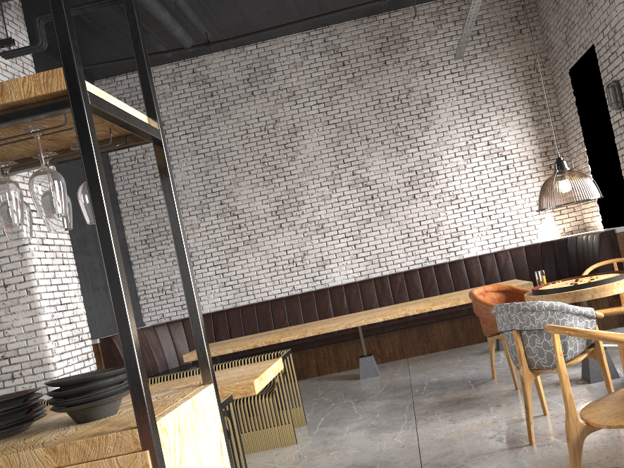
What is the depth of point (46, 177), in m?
1.826
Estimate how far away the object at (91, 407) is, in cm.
201.7
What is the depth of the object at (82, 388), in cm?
201.8
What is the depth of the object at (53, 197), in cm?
216.9
